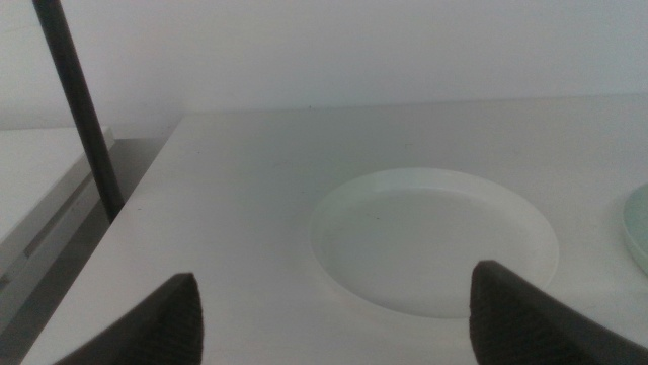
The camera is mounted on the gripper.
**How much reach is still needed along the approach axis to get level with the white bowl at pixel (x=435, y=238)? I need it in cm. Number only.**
23.8

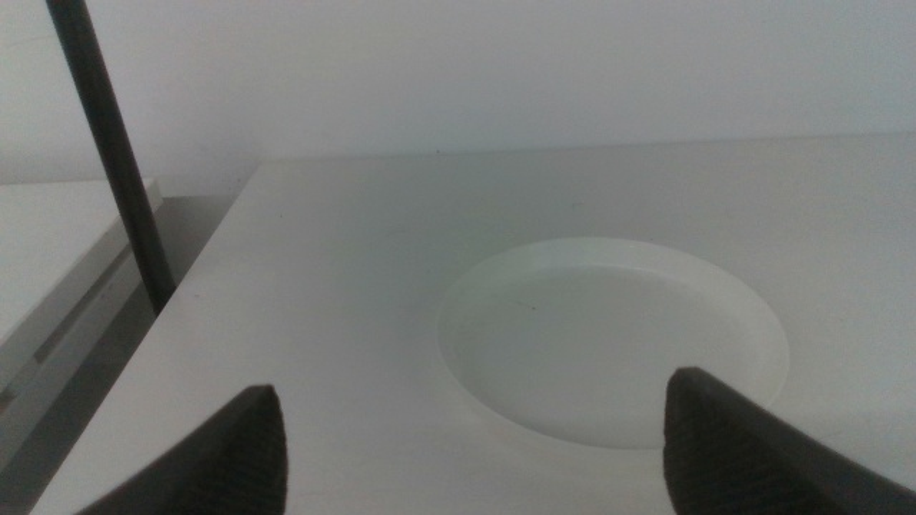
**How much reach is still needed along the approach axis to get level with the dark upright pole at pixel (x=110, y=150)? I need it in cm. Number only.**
28.6

